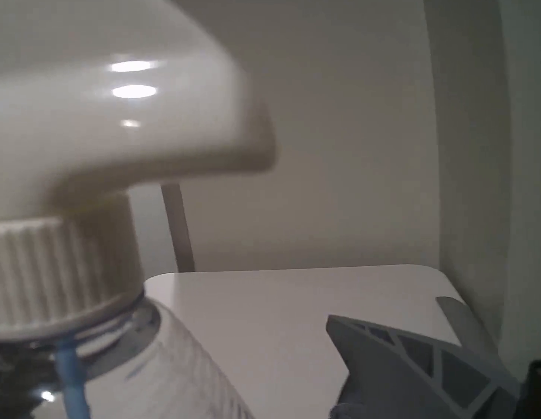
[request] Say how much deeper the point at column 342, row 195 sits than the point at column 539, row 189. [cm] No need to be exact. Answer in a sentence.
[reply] Along the optical axis, the point at column 342, row 195 is offset behind the point at column 539, row 189 by 31 cm.
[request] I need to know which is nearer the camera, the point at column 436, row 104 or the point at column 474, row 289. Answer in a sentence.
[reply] Weighing the point at column 436, row 104 against the point at column 474, row 289 for camera distance, the nearer is the point at column 474, row 289.
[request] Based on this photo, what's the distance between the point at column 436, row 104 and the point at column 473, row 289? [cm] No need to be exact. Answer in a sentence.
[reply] distance from the point at column 436, row 104 to the point at column 473, row 289 is roughly 28 cm
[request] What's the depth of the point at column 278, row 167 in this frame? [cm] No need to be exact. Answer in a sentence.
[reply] The point at column 278, row 167 lies at roughly 63 cm from the camera.
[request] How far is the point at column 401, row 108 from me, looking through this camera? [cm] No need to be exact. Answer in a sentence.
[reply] The point at column 401, row 108 is at a depth of 57 cm.
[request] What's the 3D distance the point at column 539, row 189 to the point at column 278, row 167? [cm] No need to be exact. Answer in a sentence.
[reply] Between the point at column 539, row 189 and the point at column 278, row 167, the distance is 39 cm.
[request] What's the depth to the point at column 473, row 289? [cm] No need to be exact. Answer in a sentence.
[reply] The point at column 473, row 289 appears at a camera distance of 44 cm.
